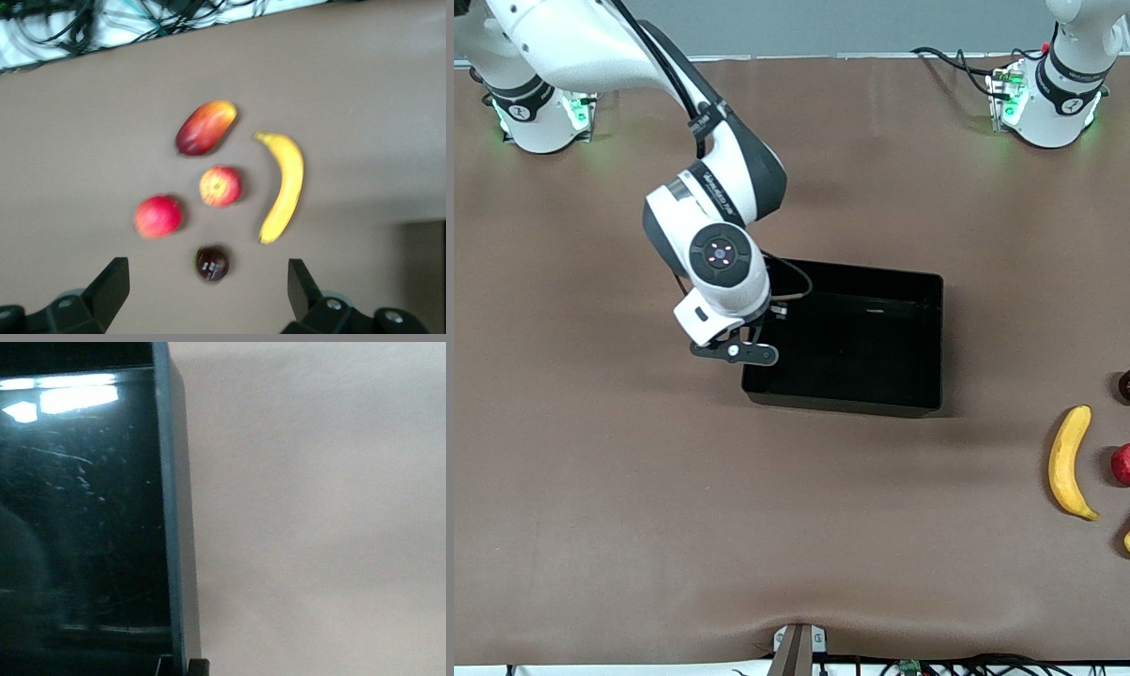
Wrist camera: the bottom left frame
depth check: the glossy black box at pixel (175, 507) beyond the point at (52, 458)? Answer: No.
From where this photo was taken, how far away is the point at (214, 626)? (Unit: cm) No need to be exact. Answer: 27cm.
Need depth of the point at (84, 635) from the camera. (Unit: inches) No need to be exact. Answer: 11in.
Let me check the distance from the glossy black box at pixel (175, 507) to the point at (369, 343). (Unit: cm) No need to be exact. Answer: 17cm.
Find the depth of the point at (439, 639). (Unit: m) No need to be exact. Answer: 0.28m.
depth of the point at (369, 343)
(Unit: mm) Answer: 230mm.
